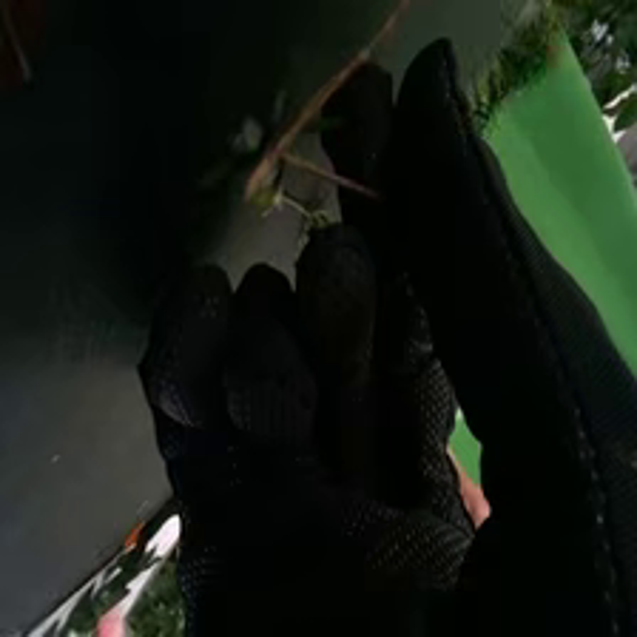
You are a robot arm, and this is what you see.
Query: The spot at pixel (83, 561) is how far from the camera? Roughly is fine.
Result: Depth: 18 cm.
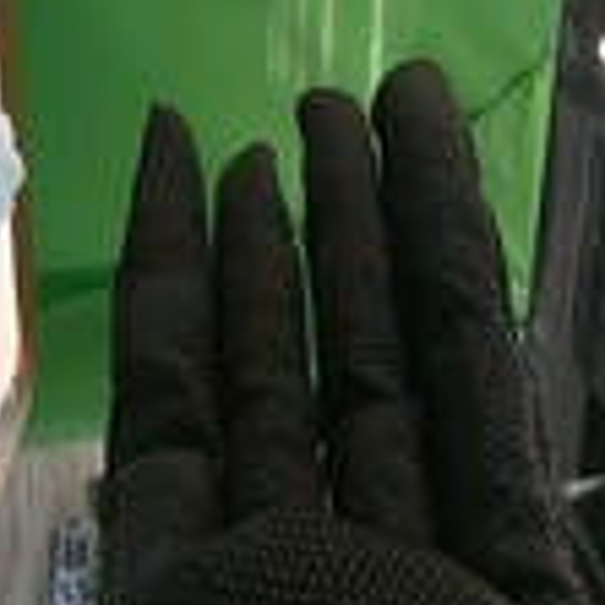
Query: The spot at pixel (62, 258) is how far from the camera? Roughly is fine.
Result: Depth: 145 cm.
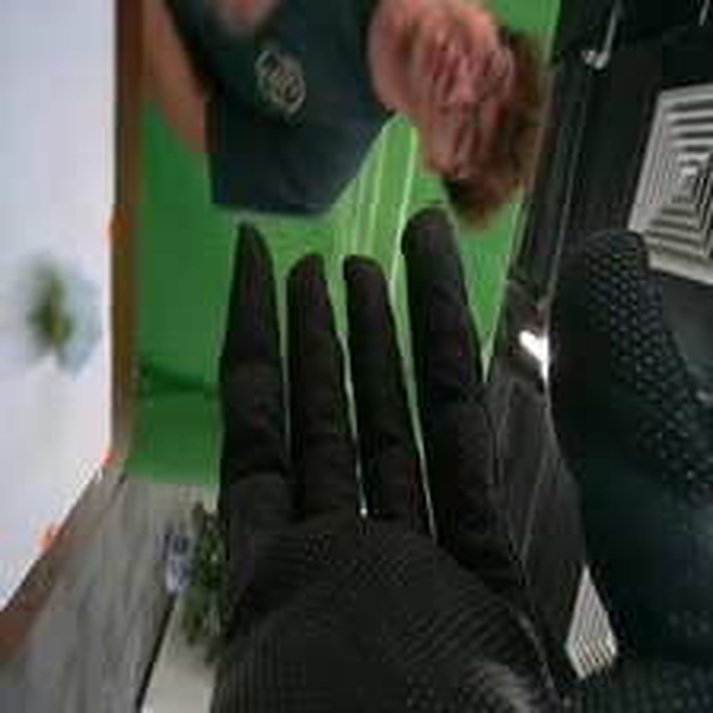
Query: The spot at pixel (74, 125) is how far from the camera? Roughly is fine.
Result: Depth: 28 cm.
